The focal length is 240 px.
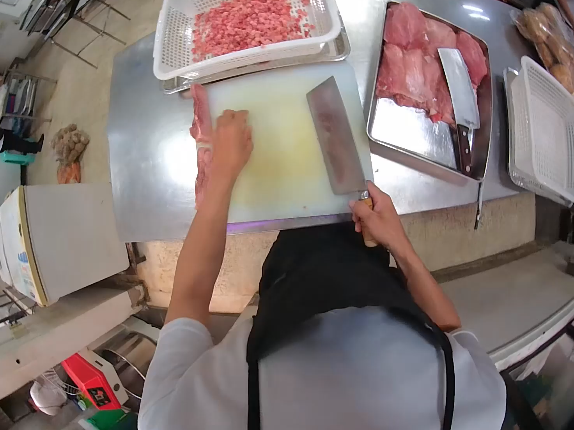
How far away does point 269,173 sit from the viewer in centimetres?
50.9

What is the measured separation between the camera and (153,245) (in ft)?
5.389

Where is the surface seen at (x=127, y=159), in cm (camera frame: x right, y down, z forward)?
(-48.7, -16.7, 60.2)

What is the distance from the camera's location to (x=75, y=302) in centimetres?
100.6

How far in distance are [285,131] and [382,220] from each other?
27.1cm

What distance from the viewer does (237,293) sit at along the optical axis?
152.9 centimetres

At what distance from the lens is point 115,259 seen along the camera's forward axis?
1.394 m

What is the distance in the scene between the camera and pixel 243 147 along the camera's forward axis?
1.444 ft

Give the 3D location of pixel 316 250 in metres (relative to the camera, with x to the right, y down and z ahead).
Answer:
(0.062, 0.075, 0.500)

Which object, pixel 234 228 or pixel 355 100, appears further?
pixel 234 228

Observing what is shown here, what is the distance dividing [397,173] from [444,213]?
106.4 centimetres

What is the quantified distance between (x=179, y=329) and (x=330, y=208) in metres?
0.368

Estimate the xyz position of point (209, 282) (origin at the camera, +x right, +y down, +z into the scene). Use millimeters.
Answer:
(-132, 118, 386)

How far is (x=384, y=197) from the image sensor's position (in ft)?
1.307

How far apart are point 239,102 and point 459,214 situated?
1449 mm

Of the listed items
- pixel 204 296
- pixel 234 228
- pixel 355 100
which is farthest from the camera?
pixel 234 228

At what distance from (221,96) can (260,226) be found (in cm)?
32.9

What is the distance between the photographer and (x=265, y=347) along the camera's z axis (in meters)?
0.227

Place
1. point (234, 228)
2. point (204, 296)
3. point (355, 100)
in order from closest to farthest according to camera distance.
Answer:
1. point (204, 296)
2. point (355, 100)
3. point (234, 228)

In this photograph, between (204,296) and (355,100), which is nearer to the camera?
(204,296)

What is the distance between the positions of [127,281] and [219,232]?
1784mm

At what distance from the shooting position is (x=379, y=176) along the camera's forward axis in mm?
504
